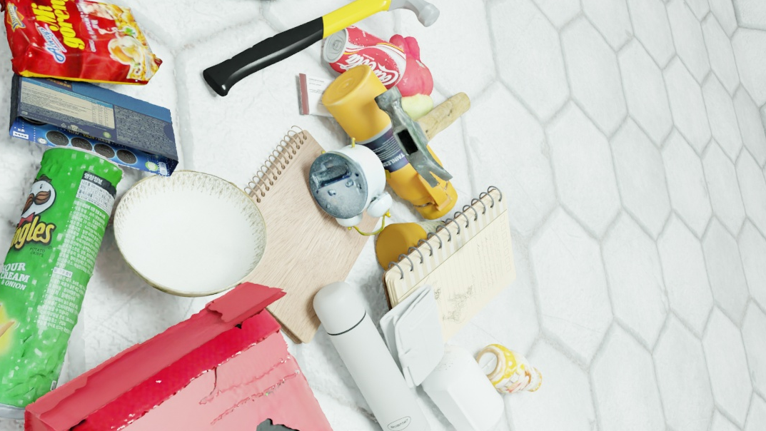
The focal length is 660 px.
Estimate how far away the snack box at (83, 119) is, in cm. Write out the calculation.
Opposite edges: (10, 99), (176, 143)
True size across the line of sight ≈ 16.3 cm
Apparent size = √((176 − 10)² + (143 − 99)²) = 172 px
Distance = focal length × true size / apparent size = 660 × 16.3 / 172 = 62.5 cm
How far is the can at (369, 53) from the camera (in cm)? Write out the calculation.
Opposite edges: (324, 39), (402, 77)
True size across the line of sight ≈ 11.9 cm
Apparent size = √((402 − 324)² + (77 − 39)²) = 87 px
Distance = focal length × true size / apparent size = 660 × 11.9 / 87 = 90.3 cm
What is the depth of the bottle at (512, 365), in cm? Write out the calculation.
Opposite edges: (483, 347), (533, 392)
True size across the line of sight ≈ 9.7 cm
Apparent size = √((533 − 483)² + (392 − 347)²) = 67 px
Distance = focal length × true size / apparent size = 660 × 9.7 / 67 = 95.6 cm
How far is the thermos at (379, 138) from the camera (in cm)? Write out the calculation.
Opposite edges: (338, 75), (445, 215)
True size across the line of sight ≈ 23.3 cm
Apparent size = √((445 − 338)² + (215 − 75)²) = 176 px
Distance = focal length × true size / apparent size = 660 × 23.3 / 176 = 87.4 cm
